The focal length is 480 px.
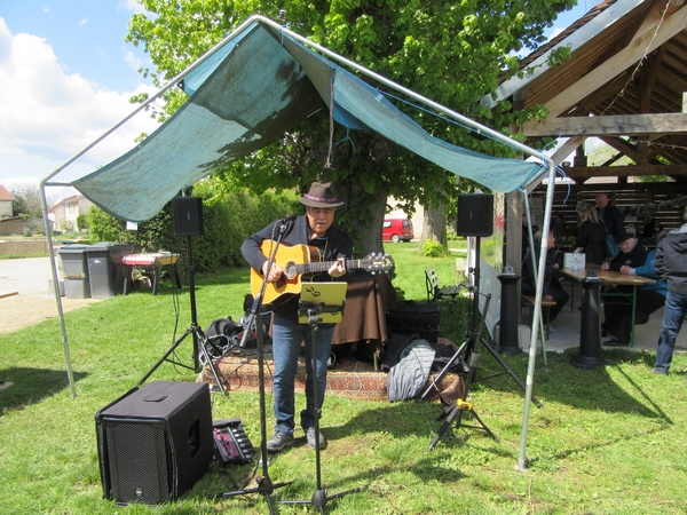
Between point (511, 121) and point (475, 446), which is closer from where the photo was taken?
point (475, 446)

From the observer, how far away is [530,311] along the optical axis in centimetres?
731

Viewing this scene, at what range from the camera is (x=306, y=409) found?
3861mm

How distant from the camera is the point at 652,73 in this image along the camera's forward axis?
7.72 meters

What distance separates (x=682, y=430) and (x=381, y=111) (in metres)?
3.49

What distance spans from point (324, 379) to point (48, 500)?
1897 mm

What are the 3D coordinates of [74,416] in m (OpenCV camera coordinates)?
(-2.33, 1.38, 4.19)

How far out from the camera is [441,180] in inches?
242

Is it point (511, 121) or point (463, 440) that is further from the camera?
point (511, 121)

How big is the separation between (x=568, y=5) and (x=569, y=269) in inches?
140

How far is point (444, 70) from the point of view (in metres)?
5.25

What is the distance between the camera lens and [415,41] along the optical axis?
483cm

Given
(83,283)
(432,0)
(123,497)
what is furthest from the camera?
(83,283)

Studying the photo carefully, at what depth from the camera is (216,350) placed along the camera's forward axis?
17.7 ft

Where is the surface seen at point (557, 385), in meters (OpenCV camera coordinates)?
(2.18, 1.30, 4.91)

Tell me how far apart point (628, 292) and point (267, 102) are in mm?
5192

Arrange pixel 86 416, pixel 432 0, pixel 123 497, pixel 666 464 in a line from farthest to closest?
pixel 432 0
pixel 86 416
pixel 666 464
pixel 123 497

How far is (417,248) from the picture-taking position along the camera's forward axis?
70.6 ft

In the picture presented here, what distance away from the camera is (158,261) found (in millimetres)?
9680

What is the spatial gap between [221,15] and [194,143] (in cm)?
289

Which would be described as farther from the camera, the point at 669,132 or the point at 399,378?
the point at 669,132

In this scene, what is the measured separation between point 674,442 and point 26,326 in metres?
8.32

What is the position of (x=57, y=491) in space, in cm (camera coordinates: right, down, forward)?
(-181, 148, 305)
